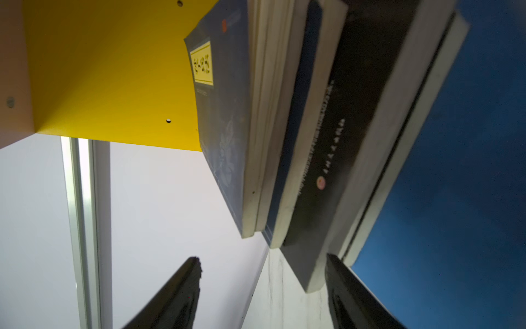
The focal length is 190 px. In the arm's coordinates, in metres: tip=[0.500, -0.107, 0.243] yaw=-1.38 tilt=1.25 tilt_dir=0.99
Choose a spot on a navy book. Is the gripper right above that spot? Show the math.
Navy book: pixel (216, 42)
Going straight down, the gripper lands at: (303, 259)
Error right in the picture ≈ -0.012 m
Error up in the picture ≈ 0.131 m
Picture right, in the arm's axes = (cos(yaw), sin(yaw)) = (cos(-1.38), sin(-1.38)) = (0.190, -0.982)
Picture up, in the arm's axes = (-sin(yaw), cos(yaw)) = (0.982, 0.190)
Move = error right × picture right + error up × picture up = -0.012 × (0.190, -0.982) + 0.131 × (0.982, 0.190) = (0.126, 0.037) m
New position = tip + move = (0.500, -0.107) + (0.126, 0.037) = (0.626, -0.070) m
Length of the move = √(0.126² + 0.037²) = 0.131 m
Lined up (within 0.02 m)? 0.131 ≥ 0.02, so no
